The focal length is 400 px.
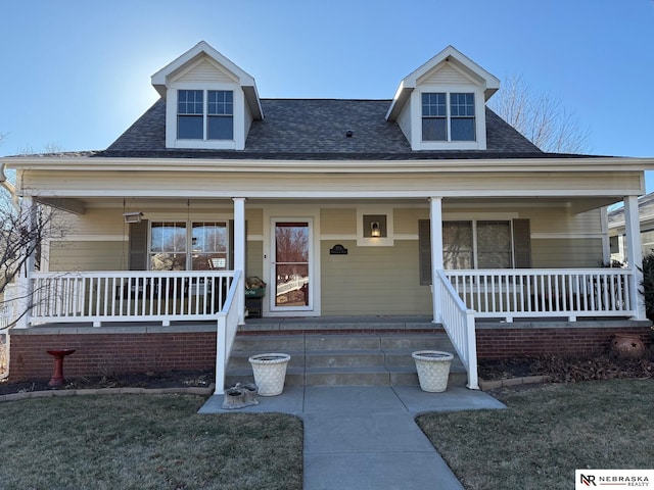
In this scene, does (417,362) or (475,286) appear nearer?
(417,362)

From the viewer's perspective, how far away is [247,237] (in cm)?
862

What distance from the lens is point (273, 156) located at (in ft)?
24.2

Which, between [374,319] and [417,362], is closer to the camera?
[417,362]

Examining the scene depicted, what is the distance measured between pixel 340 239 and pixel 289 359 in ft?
12.1

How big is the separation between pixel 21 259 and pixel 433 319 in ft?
24.1

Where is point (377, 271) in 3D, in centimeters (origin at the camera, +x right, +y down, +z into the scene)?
(112, 58, 877)

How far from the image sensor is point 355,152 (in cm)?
845

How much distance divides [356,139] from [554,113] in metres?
15.1

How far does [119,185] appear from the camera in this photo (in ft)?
22.5

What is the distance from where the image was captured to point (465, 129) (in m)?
8.91

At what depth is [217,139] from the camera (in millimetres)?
8547

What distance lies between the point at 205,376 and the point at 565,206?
8.47 metres

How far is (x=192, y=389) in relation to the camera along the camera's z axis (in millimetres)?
5504

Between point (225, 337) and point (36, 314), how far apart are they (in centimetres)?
347

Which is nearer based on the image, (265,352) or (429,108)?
(265,352)

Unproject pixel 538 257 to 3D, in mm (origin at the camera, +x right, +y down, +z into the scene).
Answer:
(4828, 292, 9062)

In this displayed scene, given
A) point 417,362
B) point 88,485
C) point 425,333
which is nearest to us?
point 88,485

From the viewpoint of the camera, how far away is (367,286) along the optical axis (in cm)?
873

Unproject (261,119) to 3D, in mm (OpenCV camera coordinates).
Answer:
(-1674, -3180, 10062)

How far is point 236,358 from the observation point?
608 cm

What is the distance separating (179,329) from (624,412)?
6.16 m

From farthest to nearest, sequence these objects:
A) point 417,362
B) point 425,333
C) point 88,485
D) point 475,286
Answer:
point 475,286, point 425,333, point 417,362, point 88,485
